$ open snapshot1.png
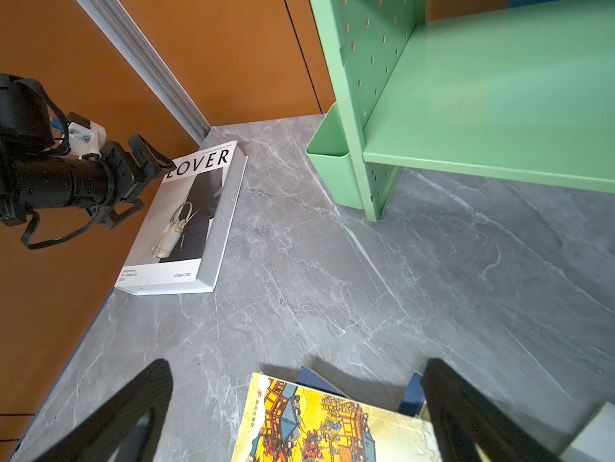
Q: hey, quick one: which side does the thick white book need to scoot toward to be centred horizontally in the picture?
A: right
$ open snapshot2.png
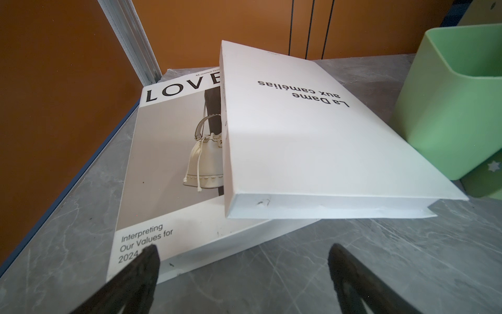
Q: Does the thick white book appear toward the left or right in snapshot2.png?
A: left
